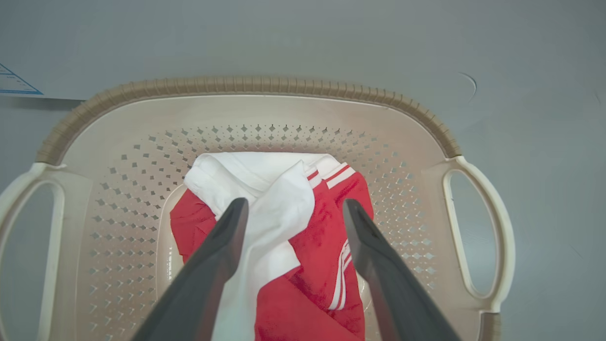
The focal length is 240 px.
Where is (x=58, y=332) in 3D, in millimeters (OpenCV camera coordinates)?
(-148, 99, 135)

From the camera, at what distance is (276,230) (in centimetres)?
15.3

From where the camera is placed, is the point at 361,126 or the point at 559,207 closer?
the point at 361,126

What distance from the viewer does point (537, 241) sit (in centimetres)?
34.9

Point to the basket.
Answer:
(252, 85)

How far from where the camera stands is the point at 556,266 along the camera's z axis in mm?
344

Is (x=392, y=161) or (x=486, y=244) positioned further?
(x=486, y=244)

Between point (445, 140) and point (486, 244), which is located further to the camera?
point (486, 244)

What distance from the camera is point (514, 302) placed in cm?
31.0

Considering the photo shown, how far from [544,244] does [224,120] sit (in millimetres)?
484

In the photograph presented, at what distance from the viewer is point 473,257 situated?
0.312 metres

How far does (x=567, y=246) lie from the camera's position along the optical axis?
0.360 m

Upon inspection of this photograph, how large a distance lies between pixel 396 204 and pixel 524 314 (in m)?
0.289

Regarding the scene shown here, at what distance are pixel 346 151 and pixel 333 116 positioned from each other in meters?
0.045

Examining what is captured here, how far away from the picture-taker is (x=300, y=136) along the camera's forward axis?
7.97 inches

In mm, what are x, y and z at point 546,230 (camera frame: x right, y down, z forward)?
(380, 94, 359)

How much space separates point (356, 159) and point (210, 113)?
13.2cm

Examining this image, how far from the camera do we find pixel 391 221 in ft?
0.709
